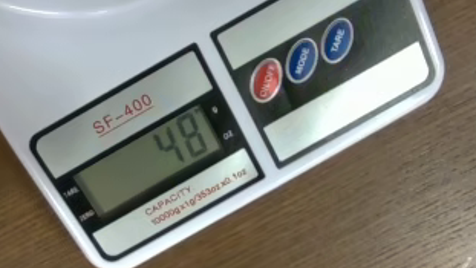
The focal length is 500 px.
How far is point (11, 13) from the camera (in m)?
0.159
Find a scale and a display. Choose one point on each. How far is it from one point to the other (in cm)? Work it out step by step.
Scale: pixel (192, 54), depth: about 17.2 cm
Display: pixel (178, 143), depth: about 18.0 cm
Gap across the image: about 3.1 cm
Depth gap = 18.0 - 17.2 = 0.8 cm
Straight-line distance = sqrt(gap across the image^2 + depth gap^2) = sqrt(3.1^2 + 0.8^2) = 3.2 cm
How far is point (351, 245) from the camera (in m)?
0.210
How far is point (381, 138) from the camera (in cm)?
20.3
